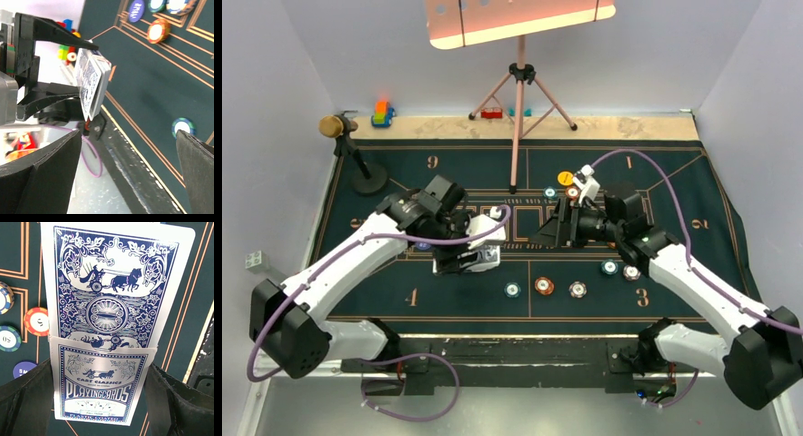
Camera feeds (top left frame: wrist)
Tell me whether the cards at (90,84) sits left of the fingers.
yes
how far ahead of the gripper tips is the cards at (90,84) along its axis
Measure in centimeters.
9.7 centimeters
